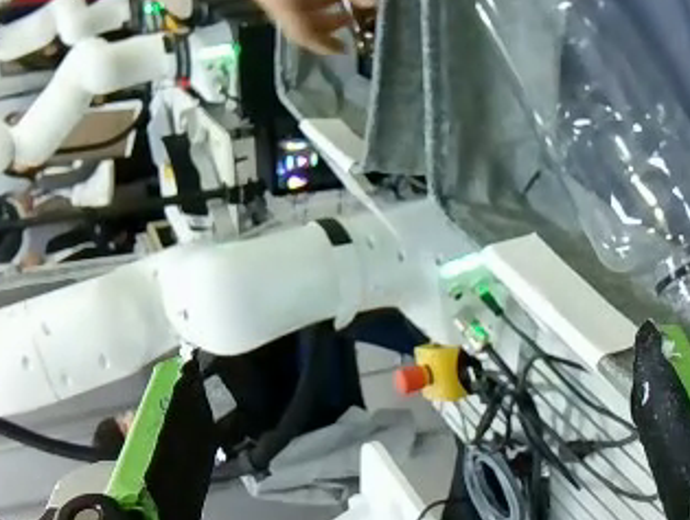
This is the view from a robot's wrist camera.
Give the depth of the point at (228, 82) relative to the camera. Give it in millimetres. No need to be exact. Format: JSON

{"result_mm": 1960}

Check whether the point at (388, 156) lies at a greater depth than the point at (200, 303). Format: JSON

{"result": false}

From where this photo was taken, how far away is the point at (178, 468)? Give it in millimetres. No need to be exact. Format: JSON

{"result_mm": 122}

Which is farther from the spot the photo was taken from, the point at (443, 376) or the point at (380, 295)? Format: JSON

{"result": "point at (443, 376)"}

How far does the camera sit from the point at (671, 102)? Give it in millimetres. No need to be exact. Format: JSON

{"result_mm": 434}

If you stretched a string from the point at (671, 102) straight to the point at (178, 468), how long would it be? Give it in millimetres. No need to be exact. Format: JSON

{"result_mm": 399}

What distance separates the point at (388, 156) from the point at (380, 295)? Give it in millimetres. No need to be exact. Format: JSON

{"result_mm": 314}

